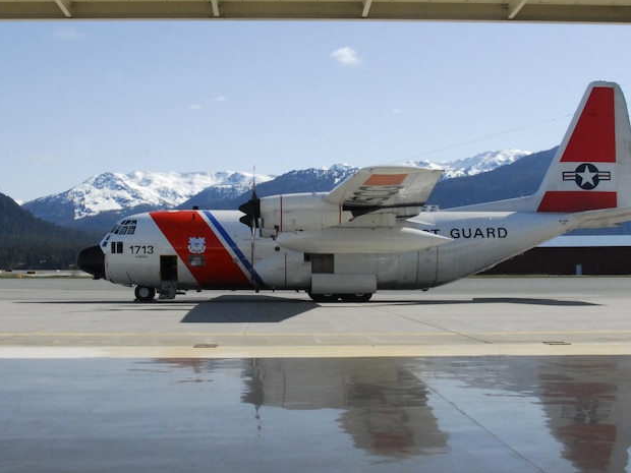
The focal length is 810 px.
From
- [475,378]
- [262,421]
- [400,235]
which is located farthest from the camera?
[400,235]

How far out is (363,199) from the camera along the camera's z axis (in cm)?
2685

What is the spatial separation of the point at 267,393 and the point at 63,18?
283 inches

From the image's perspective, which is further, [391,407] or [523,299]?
[523,299]

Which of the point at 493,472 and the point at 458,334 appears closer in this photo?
the point at 493,472

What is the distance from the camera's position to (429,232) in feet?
99.3

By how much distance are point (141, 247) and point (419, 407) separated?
22.6 meters

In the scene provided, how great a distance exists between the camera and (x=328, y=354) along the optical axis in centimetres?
1314

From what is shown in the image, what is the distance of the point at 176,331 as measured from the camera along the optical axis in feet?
56.6

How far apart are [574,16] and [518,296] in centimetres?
2203

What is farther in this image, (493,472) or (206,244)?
(206,244)

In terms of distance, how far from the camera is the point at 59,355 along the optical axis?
12.7m

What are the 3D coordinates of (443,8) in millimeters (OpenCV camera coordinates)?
(2037, -3643, 12948)

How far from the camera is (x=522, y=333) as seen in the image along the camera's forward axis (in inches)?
681

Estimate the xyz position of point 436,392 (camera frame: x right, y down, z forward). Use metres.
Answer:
(1.37, 1.77, 9.40)

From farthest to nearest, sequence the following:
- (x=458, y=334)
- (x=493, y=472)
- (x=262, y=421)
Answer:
(x=458, y=334)
(x=262, y=421)
(x=493, y=472)

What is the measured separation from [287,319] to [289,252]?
8.64 meters

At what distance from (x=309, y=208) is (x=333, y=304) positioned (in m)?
3.62

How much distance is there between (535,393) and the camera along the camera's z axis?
9388 mm

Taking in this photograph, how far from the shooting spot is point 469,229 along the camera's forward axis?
30689 mm

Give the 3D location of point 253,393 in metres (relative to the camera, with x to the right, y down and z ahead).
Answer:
(-0.70, 1.77, 9.28)

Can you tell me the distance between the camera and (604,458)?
6.38 meters

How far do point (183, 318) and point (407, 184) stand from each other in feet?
28.9
